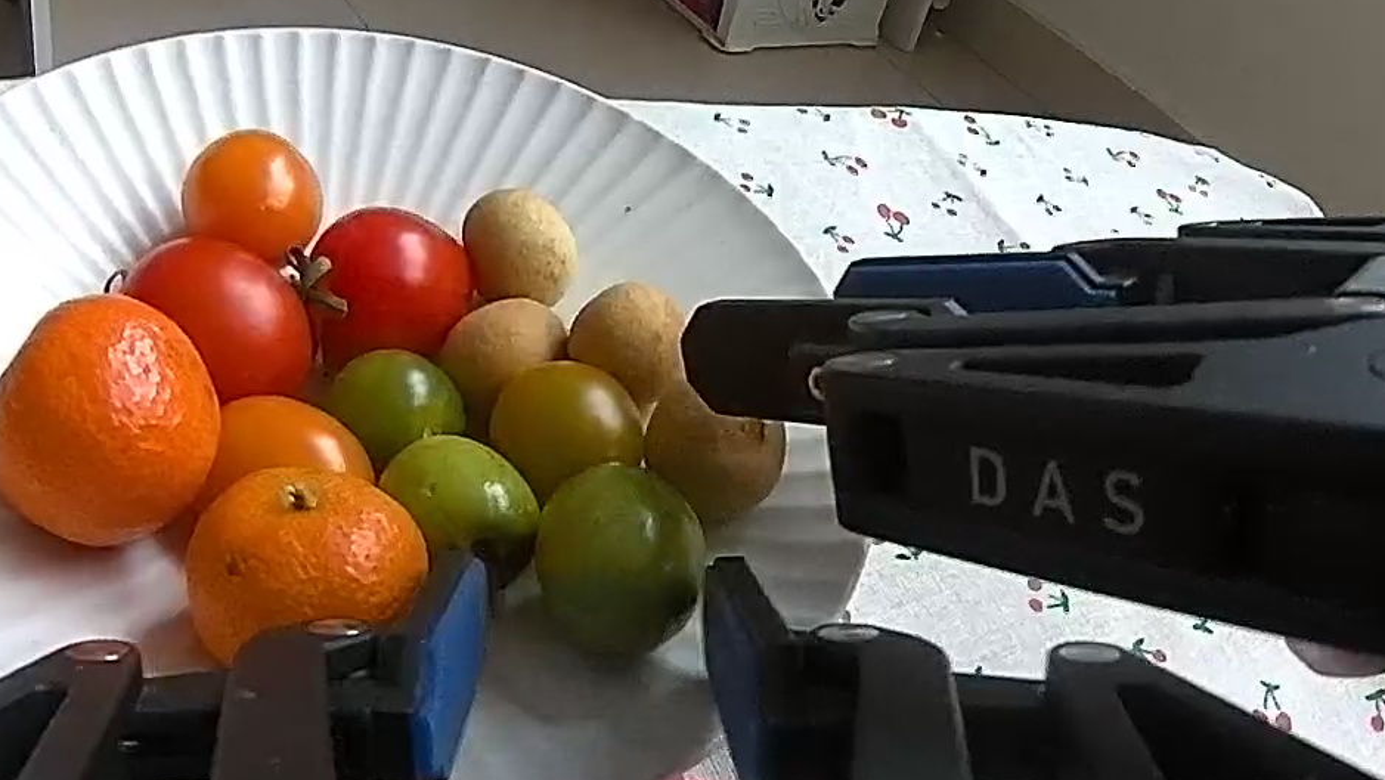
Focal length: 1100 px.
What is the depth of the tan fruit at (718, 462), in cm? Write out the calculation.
True size ≈ 2.5 cm
Endpoints: (647, 430), (774, 487)
Apparent size = √((774 − 647)² + (487 − 430)²) = 139 px
Depth = focal length × true size ÷ apparent size = 1100 × 2.5 ÷ 139 = 19.8 cm
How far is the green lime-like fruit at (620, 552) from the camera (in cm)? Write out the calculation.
True size ≈ 3.1 cm
Endpoints: (602, 657), (636, 467)
Apparent size = √((636 − 602)² + (657 − 467)²) = 193 px
Depth = focal length × true size ÷ apparent size = 1100 × 3.1 ÷ 193 = 17.7 cm
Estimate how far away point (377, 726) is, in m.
0.10
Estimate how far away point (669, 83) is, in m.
1.10
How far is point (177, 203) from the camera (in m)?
0.24
